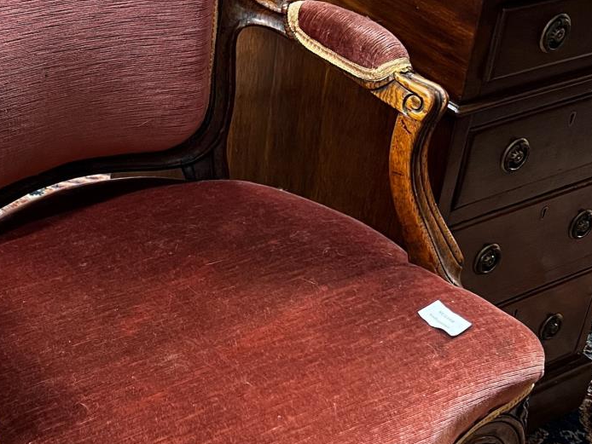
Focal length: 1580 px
[request] i need the depth for the point at (137,406)
Use a full sentence.
[reply] The point at (137,406) sits 1.50 metres from the camera.
[request] What's the distance from my viewpoint to the red velvet seat cushion at (211,391)? Use a full sentence.
[reply] From the viewpoint of this photo, the red velvet seat cushion at (211,391) is 1.52 metres away.
[request] How far is the upholstered arm pad at (348,41) from where the picture was taken? Use a full sentence.
[reply] Along the camera's viewing axis, the upholstered arm pad at (348,41) is 1.73 metres out.
[request] Any idea how far the upholstered arm pad at (348,41) is from the red velvet seat cushion at (211,391)? Reply in plain English.
[reply] Straight-line distance, the upholstered arm pad at (348,41) to the red velvet seat cushion at (211,391): 0.45 metres.
[request] How far do you reckon the point at (568,175) is from the point at (137,406)? Use a full sentence.
[reply] A straight line from the point at (568,175) to the point at (137,406) would be 0.74 metres long.
[request] how far away is the point at (216,202) from the camera in this shot
Use a full sentence.
[reply] The scene depth at the point at (216,202) is 1.80 metres.
[request] Need depth of the point at (394,9) from the camera. Use a full sentence.
[reply] In camera coordinates, the point at (394,9) has a depth of 1.82 metres.
[request] I want to know how far the point at (568,175) is from the camera. Use a full sentence.
[reply] Along the camera's viewing axis, the point at (568,175) is 1.96 metres out.
